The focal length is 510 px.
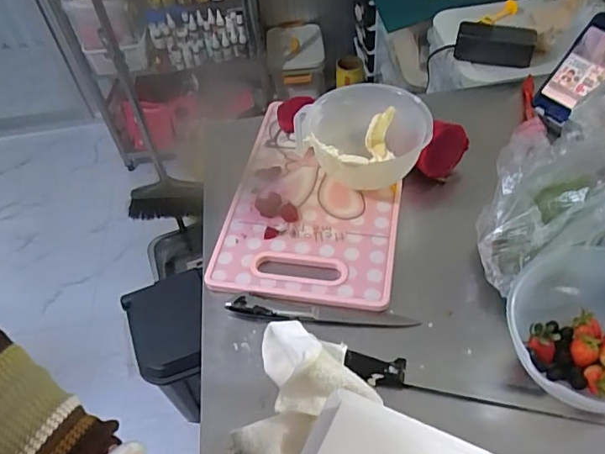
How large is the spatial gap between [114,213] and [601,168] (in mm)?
1473

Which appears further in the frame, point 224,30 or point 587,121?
point 224,30

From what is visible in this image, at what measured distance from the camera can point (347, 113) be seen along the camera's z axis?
0.732m

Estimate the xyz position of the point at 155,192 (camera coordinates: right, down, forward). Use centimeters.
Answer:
(-38.5, -8.9, 135.0)

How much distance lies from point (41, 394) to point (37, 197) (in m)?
1.622

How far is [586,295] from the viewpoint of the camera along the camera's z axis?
21.38 inches

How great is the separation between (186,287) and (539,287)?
0.818m

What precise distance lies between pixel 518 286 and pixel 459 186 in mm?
294

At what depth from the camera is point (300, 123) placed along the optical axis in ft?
2.270

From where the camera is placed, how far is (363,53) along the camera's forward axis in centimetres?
175.5

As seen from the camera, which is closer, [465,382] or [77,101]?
[465,382]

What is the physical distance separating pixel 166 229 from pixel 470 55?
100.5 centimetres

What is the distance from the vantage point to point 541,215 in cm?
52.0

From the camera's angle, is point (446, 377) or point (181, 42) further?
point (181, 42)

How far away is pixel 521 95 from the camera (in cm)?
83.9

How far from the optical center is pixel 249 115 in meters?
1.717

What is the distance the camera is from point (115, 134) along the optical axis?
5.765 feet

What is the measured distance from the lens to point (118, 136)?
1745mm

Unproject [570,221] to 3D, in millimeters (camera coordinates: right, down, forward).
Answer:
(261, -5, 497)

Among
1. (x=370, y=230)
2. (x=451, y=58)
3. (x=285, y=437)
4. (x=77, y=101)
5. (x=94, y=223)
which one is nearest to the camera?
(x=285, y=437)

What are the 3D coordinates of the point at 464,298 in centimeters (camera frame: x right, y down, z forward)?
(19.5, 8.5, 61.7)

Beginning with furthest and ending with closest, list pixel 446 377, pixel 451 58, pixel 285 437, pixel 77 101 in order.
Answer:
pixel 77 101, pixel 451 58, pixel 446 377, pixel 285 437

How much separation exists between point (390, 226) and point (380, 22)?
105.6 centimetres
